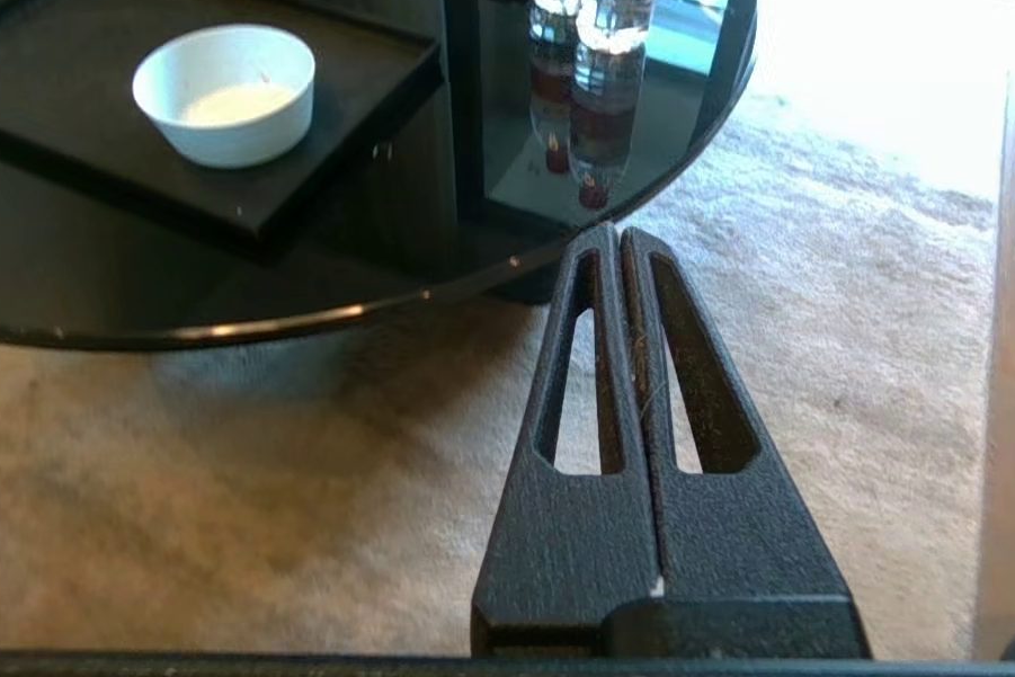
> How far away from the viewer does the white bowl seen at column 226, row 78 sit?
About 551 millimetres.
> Could you tell me the width of the white bowl seen at column 226, row 78?
About 119 millimetres.
